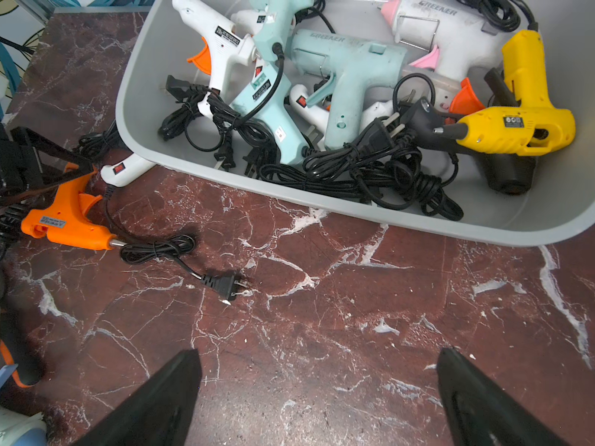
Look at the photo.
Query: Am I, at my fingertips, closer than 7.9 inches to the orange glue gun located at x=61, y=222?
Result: no
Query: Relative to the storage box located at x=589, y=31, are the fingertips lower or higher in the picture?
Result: lower
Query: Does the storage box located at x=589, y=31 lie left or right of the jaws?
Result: right
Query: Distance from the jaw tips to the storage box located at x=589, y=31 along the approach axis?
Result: 8.8 inches
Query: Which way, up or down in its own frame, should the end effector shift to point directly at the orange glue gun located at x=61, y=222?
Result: down
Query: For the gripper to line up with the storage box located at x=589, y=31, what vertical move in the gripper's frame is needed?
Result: 5.1 inches up
